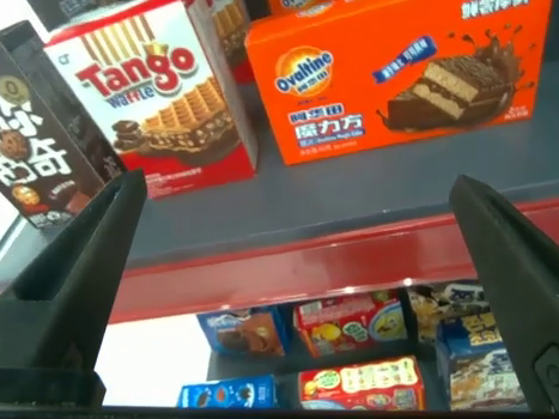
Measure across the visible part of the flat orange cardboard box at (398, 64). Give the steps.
True size: about 17.1 cm
Endpoints: (260, 92), (545, 36)
Apparent size = sqrt((545 - 260)^2 + (92 - 36)^2) = 290 px
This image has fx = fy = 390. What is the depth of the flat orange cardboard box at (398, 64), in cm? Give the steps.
Distance = focal length * true size / apparent size = 390 * 17.1 / 290 = 23.0 cm
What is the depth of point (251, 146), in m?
0.304
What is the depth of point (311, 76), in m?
0.251
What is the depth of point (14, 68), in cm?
24.5
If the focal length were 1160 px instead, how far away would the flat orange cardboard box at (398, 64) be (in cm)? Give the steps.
Distance = focal length * true size / apparent size = 1160 * 17.1 / 290 = 68.4 cm
